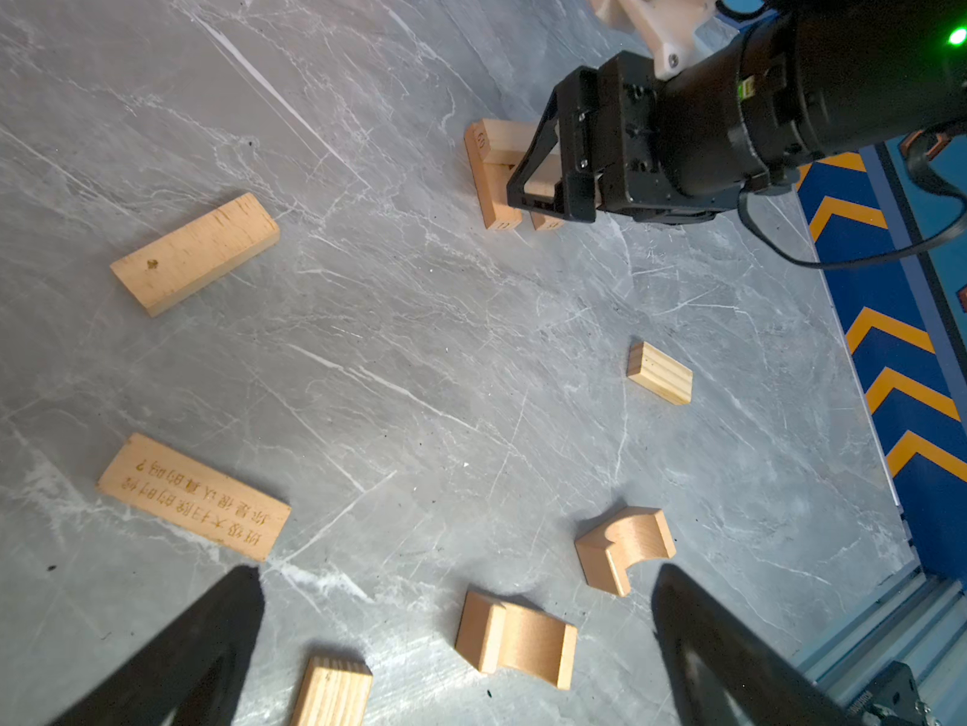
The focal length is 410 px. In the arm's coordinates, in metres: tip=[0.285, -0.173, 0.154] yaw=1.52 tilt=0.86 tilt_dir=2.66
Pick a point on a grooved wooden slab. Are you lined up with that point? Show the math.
Grooved wooden slab: at (152, 477)
Where the gripper would land if lowered straight down: (336, 533)
Gap right in the image ≈ -0.083 m
Gap up in the image ≈ 0.026 m
Image right, in the arm's axes = (cos(yaw), sin(yaw)) = (cos(1.52), sin(1.52)) = (0.051, 0.999)
Image up, in the arm's axes = (-sin(yaw), cos(yaw)) = (-0.999, 0.051)
Move = gap right × image right + gap up × image up = -0.083 × (0.051, 0.999) + 0.026 × (-0.999, 0.051) = (-0.030, -0.082) m
Target = tip + move = (0.285, -0.173) + (-0.030, -0.082) = (0.255, -0.255) m
Distance to move = √((-0.030)² + (-0.082)²) = 0.087 m
Lined up (within 0.02 m)? 0.087 ≥ 0.02, so no
